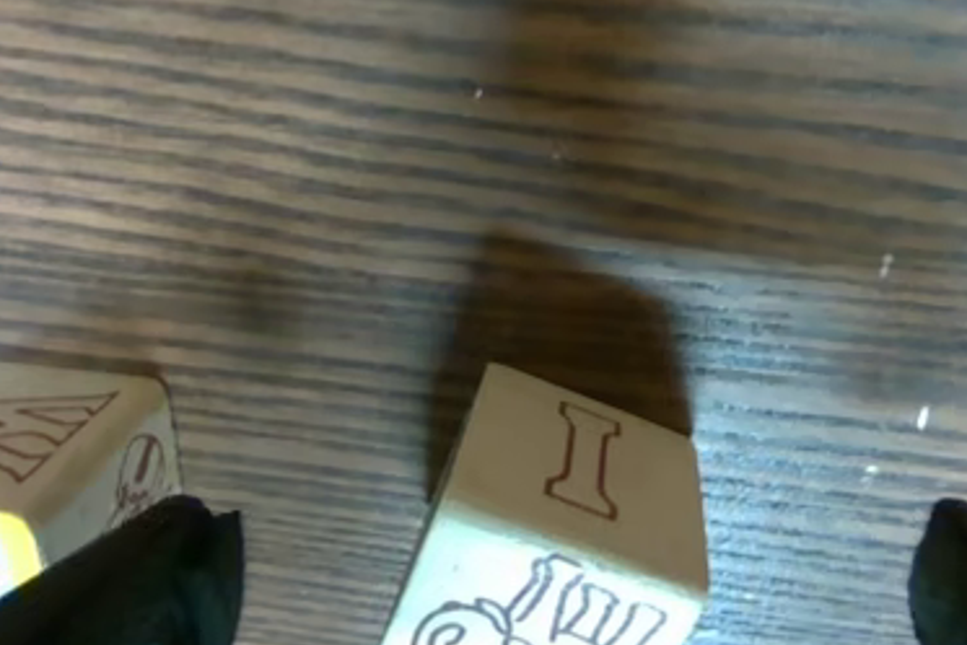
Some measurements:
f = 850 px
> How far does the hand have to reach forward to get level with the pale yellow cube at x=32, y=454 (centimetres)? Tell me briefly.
Approximately 1.1 centimetres.
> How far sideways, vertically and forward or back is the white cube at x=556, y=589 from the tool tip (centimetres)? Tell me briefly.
0.2 centimetres right, 0.1 centimetres down and 0.5 centimetres back, gripper frame.
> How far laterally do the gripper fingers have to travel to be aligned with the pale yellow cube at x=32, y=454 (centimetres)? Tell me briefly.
6.2 centimetres left.
